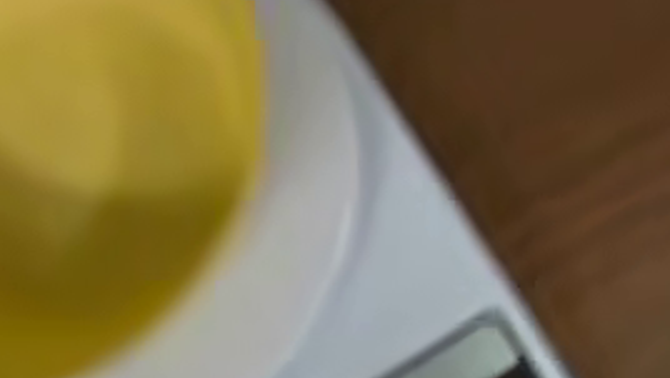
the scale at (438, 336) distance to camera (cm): 21.1
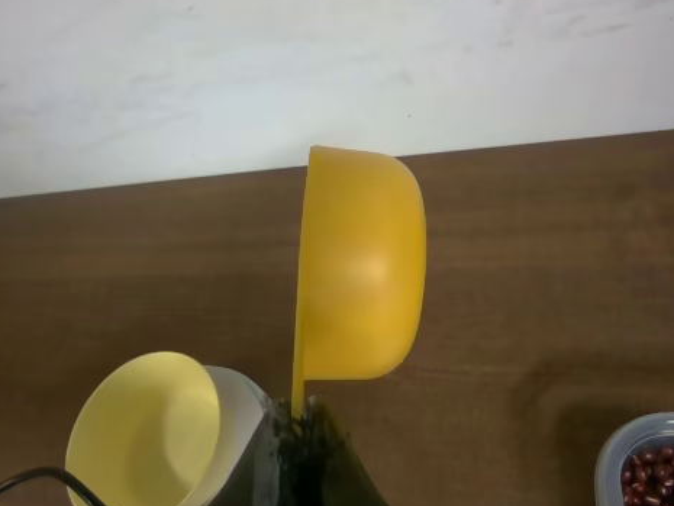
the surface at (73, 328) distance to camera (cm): 50.1
